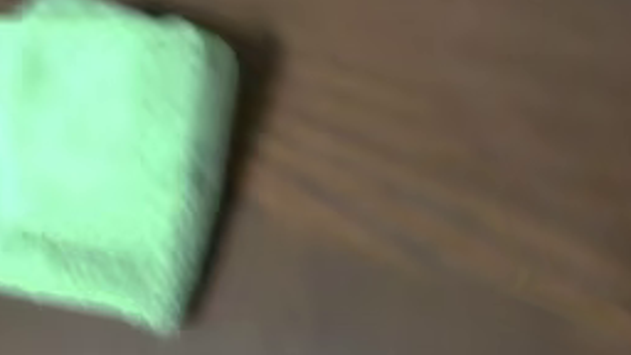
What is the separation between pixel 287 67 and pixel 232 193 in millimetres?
63

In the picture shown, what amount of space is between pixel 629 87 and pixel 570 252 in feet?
0.227

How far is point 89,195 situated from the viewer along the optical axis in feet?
1.082

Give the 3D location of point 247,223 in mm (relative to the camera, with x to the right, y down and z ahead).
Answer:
(-30, 20, 346)

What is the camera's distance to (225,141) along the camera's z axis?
1.111 feet

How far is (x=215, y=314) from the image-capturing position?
0.333m

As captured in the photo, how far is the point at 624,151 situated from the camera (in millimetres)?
326

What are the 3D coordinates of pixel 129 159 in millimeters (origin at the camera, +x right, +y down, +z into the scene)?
(-77, -8, 326)

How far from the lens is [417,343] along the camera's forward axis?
31.4 centimetres

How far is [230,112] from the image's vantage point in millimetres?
341

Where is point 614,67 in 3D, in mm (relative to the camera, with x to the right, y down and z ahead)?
(113, -41, 339)

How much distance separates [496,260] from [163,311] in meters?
0.131

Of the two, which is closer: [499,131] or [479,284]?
[479,284]

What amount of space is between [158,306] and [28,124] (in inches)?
4.01

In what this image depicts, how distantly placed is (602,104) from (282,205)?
12.9cm

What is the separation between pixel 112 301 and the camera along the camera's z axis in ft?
1.057

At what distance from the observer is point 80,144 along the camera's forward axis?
13.12 inches

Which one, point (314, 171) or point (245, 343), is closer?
point (245, 343)

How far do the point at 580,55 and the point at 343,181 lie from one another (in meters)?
0.104

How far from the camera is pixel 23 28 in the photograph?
1.129 feet
